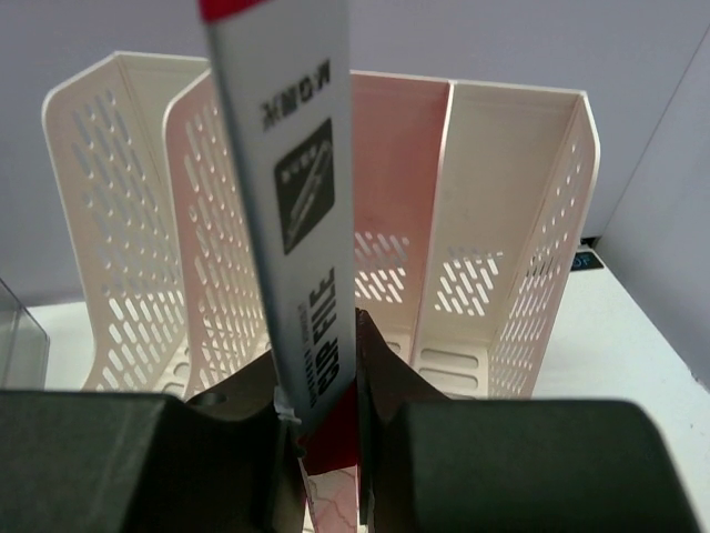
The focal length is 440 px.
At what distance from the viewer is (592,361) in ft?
1.466

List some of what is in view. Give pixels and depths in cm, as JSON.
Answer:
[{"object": "red clip file", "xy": [294, 199], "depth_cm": 5.7}]

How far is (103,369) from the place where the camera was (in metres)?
0.347

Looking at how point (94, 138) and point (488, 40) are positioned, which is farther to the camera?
point (488, 40)

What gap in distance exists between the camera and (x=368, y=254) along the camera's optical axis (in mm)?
389

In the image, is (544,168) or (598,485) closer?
(598,485)

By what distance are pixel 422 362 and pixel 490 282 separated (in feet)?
0.357

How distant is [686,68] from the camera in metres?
0.442

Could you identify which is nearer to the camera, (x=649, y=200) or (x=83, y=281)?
(x=83, y=281)

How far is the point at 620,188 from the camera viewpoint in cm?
54.1

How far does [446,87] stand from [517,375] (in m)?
0.206

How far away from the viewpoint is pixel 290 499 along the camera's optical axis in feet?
0.268

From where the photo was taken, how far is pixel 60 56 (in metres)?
0.341

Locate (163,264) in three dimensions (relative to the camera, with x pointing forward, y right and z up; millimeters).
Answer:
(392, -174, 7)

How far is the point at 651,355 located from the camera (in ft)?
1.481

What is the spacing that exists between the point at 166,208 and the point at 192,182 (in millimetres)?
104

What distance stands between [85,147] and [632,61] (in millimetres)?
495

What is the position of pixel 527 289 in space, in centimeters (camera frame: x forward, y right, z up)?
(33.0, 13.1, -1.2)
